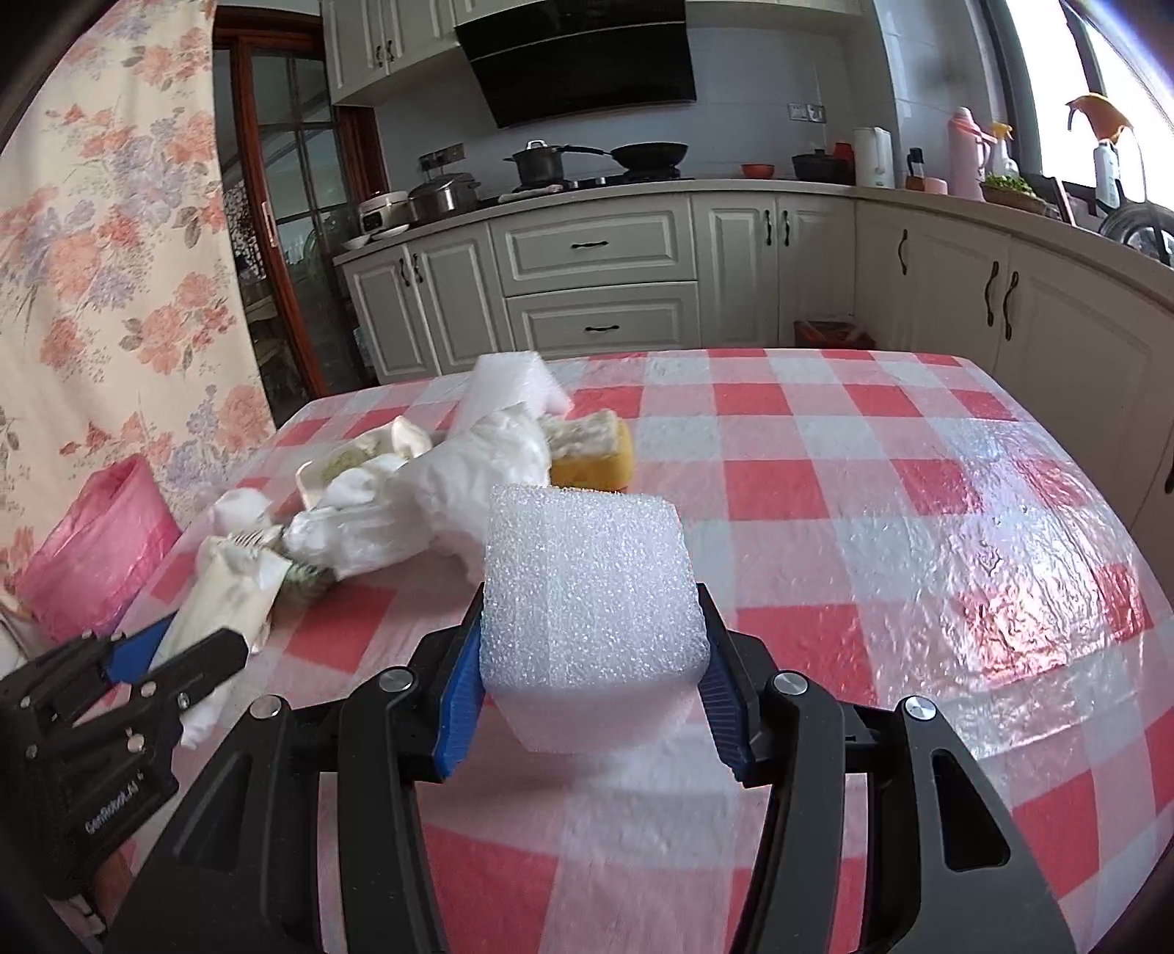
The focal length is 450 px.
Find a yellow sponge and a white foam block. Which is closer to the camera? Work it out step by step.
Yellow sponge: at (593, 455), depth ≈ 25.3 cm
White foam block: at (593, 624), depth ≈ 9.9 cm
Depths: 9.9 < 25.3
Closer: white foam block
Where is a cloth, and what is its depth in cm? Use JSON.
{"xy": [878, 514], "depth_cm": 21.3}
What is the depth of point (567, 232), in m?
1.447
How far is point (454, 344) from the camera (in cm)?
181.9
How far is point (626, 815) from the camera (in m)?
0.124
